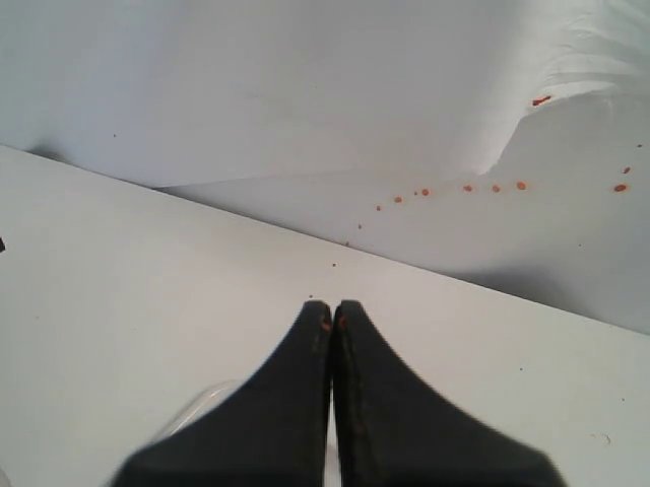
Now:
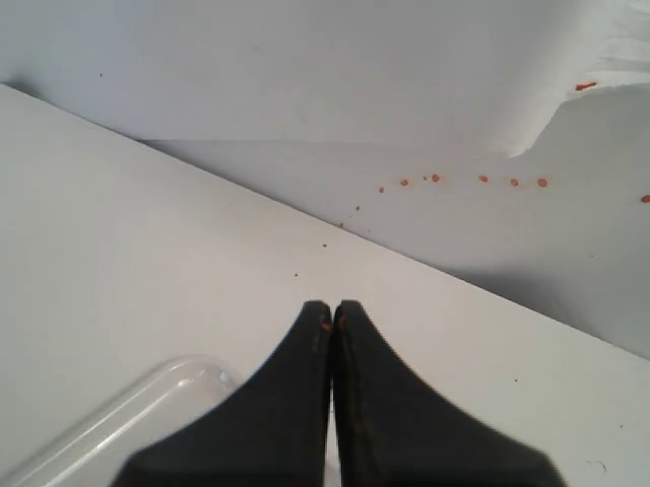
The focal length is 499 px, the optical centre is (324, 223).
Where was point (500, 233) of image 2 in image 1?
[491, 235]
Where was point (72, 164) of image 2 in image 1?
[98, 220]
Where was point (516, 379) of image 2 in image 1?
[522, 368]
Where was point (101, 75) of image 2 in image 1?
[113, 135]
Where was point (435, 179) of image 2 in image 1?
[425, 193]
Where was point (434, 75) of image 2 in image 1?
[408, 104]
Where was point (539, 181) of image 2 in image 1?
[518, 184]
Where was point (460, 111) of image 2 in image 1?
[435, 134]
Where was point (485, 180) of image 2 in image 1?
[470, 189]
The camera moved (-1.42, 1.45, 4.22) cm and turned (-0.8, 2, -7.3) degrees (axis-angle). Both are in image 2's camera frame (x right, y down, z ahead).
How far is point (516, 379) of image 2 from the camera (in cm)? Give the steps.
Same point in image 1: (522, 368)
Lens distortion: small
Without the rotation = (522, 368) rotated by (0.8, -2, 7.3) degrees = (482, 381)
Disparity in x = 482 - 516 = -34 px
Pixels from centre = 482 - 324 = 158 px
Depth = (focal length * move right - pixels from centre * move ahead) / disparity = (499 * (-1.42) - 158 * 4.22) / (-34) = (-708.58 - 666.76) / (-34) = -1375.34 / (-34) = 40.5 cm
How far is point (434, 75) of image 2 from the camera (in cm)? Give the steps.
Same point in image 1: (408, 104)
Lens distortion: small
Without the rotation = (408, 104) rotated by (0.8, -2, 7.3) degrees = (405, 108)
Disparity in y = 108 - 75 = 33 px
Pixels from centre = 108 - 223 = -115 px
Depth = (focal length * move down - pixels from centre * move ahead) / disparity = (499 * 1.45 - (-115) * 4.22) / 33 = (723.55 - (-485.3)) / 33 = 1208.85 / 33 = 36.6 cm
